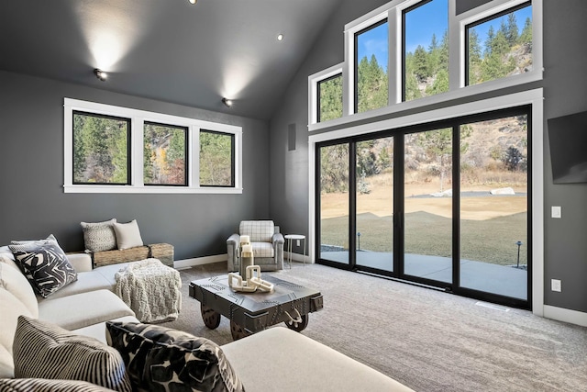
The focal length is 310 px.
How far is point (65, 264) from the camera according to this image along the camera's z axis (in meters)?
2.79

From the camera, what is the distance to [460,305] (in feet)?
12.0

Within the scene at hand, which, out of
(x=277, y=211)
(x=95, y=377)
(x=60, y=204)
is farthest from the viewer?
(x=277, y=211)

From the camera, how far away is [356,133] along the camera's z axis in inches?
207

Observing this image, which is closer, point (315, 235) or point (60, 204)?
point (60, 204)

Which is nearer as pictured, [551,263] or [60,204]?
[551,263]

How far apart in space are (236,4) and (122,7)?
1.55 m

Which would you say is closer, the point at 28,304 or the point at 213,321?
the point at 28,304

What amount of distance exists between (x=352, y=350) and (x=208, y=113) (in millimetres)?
4967

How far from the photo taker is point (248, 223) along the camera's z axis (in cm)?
592

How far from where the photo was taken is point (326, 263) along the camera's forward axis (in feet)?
19.1

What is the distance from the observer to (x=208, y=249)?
19.8 feet

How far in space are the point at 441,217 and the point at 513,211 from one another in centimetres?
84

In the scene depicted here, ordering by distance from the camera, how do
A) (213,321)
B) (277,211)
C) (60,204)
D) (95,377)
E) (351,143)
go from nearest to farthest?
(95,377)
(213,321)
(60,204)
(351,143)
(277,211)

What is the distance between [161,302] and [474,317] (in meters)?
3.24

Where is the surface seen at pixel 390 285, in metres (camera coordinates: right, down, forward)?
(1.39, 1.27, 4.49)

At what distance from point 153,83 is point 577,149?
18.5ft

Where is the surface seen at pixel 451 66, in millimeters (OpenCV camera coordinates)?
(2082, -1702, 4121)

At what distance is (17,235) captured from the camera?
166 inches

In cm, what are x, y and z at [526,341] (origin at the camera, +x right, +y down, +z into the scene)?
(205, 127, 275)

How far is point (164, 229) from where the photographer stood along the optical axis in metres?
5.49

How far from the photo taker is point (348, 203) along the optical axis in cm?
548

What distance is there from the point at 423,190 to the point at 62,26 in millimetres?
5231
